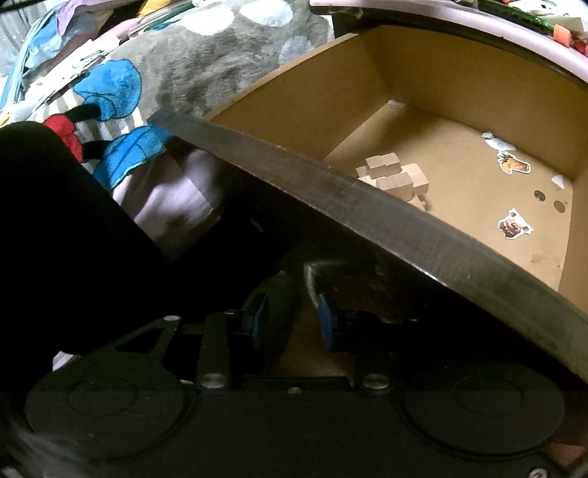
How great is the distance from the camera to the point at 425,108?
1.205ft

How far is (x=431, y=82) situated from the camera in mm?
320

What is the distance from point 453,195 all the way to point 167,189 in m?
0.352

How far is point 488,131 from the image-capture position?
0.309m

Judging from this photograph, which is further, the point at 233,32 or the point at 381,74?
the point at 381,74

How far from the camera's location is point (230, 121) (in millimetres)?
232

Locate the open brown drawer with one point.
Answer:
(458, 92)

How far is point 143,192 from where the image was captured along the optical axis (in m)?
0.303

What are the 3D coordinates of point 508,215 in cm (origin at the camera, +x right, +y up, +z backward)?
(24.3, 2.8, -24.2)

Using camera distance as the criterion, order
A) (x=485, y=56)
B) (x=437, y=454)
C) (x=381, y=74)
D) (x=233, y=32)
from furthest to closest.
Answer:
(x=381, y=74) > (x=233, y=32) > (x=485, y=56) > (x=437, y=454)

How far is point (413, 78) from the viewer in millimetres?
336

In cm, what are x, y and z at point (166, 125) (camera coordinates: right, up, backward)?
(-10.1, 9.0, -18.4)

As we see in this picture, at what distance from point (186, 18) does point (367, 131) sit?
313 mm

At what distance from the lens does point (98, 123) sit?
0.236 m

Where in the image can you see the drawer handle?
(312,273)

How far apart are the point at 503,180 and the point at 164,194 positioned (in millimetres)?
437

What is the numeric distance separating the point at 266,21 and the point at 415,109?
0.270 metres

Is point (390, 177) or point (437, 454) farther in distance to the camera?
point (390, 177)

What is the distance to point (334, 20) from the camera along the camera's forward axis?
10.83 inches
